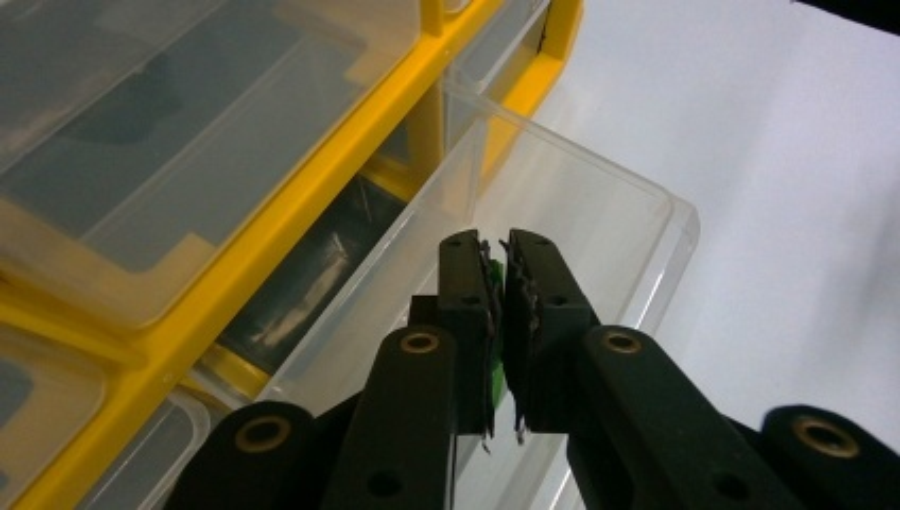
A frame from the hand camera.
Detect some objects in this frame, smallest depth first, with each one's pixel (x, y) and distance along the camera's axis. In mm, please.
clear plastic drawer: [49, 394], 85 mm
yellow drawer organizer: [141, 366], 98 mm

